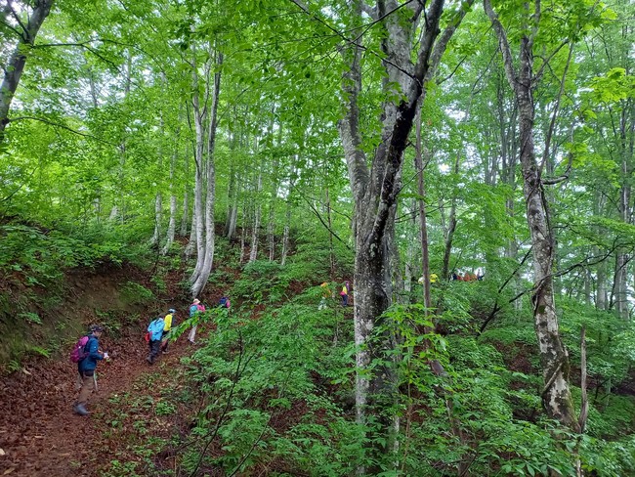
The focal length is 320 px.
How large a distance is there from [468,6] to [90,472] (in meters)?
7.08

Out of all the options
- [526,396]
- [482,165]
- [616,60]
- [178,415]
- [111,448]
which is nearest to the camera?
[526,396]

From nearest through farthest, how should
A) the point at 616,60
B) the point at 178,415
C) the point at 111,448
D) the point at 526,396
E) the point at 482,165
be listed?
the point at 526,396
the point at 111,448
the point at 178,415
the point at 616,60
the point at 482,165

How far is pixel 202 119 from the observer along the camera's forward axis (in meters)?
14.8

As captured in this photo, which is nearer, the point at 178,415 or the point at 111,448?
the point at 111,448

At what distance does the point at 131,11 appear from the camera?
7.84 metres

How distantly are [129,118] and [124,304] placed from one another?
19.2 ft

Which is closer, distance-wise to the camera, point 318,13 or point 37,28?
point 318,13

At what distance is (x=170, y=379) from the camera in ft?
26.1

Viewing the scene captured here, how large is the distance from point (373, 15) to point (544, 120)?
47.9 ft

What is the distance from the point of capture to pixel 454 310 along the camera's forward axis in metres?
6.82

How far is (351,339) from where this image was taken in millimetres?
8977

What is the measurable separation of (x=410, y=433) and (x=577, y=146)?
230 inches

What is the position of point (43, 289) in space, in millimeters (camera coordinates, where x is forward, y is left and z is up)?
(8258, 6996, -1309)

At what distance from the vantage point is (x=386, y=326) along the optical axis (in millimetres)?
2828

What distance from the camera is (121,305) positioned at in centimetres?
1046

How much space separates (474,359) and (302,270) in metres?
5.64

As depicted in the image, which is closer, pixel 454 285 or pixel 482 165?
pixel 454 285

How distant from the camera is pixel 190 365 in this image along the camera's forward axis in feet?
27.2

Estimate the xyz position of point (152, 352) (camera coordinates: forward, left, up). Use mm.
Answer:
(9031, 4596, -3178)

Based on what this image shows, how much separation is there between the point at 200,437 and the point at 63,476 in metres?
1.84

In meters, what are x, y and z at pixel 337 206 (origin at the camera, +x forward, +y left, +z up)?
(17.84, -1.10, 1.75)

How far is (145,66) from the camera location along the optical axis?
16328 mm
